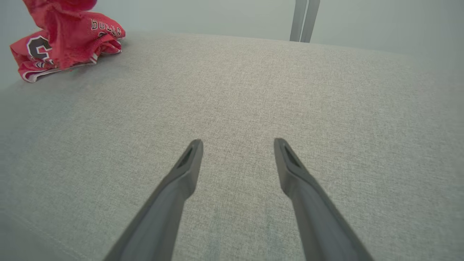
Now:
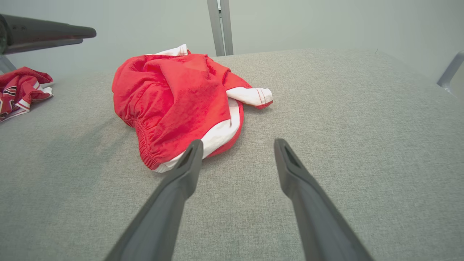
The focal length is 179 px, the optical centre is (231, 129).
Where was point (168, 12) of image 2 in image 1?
out of view
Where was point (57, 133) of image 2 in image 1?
[121, 98]
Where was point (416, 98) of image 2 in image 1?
out of view
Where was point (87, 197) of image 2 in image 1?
[146, 189]
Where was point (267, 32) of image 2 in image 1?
[361, 25]
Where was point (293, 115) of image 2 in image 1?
[419, 157]
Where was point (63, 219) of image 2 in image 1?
[115, 206]
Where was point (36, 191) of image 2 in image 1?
[91, 162]
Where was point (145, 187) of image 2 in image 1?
[214, 201]
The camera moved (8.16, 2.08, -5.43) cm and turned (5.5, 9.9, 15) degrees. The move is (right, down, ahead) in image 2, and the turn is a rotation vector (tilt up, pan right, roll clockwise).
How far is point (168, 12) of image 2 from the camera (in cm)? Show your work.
In image 1: out of view, so can't triangulate
Depth by eye ≈ 66.7 cm
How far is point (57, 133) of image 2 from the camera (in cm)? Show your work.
In image 1: (121, 98)
Lens distortion: too large to triangulate
Depth by eye ≈ 29.8 cm
